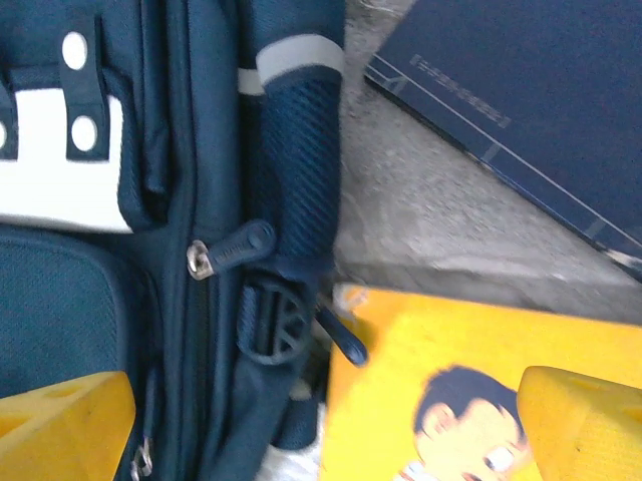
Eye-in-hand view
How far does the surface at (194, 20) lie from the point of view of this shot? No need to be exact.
0.14 meters
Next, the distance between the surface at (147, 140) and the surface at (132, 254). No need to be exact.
0.05 meters
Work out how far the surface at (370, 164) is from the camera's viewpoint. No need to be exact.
0.19 meters
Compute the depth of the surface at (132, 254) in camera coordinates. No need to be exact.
0.17 meters
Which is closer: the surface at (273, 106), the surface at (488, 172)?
The surface at (273, 106)
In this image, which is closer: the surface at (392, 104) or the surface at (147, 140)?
The surface at (147, 140)
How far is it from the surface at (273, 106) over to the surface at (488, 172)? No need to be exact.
0.10 meters
